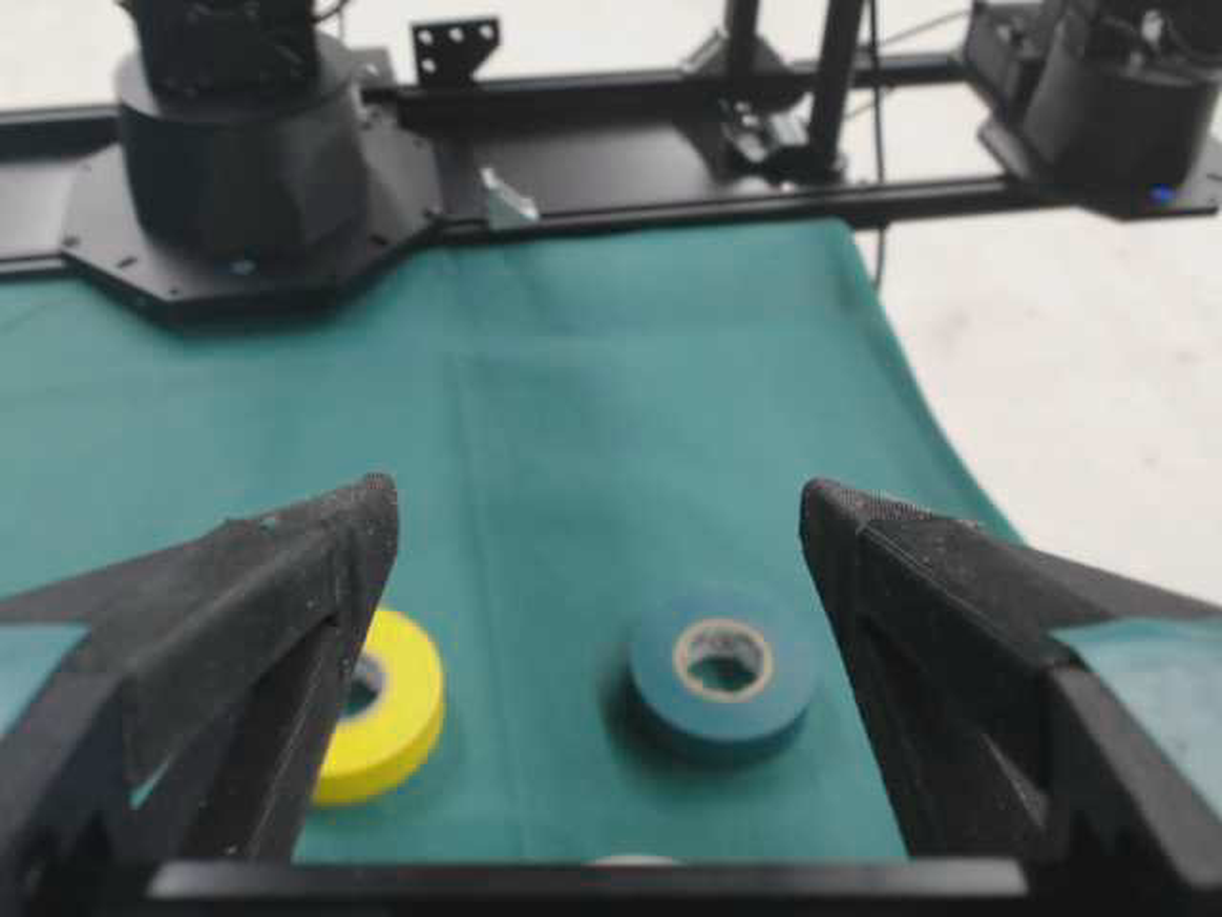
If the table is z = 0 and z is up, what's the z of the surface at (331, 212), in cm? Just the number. 3.5
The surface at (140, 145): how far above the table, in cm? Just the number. 7.9
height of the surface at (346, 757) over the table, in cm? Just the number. 1.8
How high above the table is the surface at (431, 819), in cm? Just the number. 0.0
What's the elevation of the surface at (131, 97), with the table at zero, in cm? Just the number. 10.0
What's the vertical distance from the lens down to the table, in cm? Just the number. 38.9
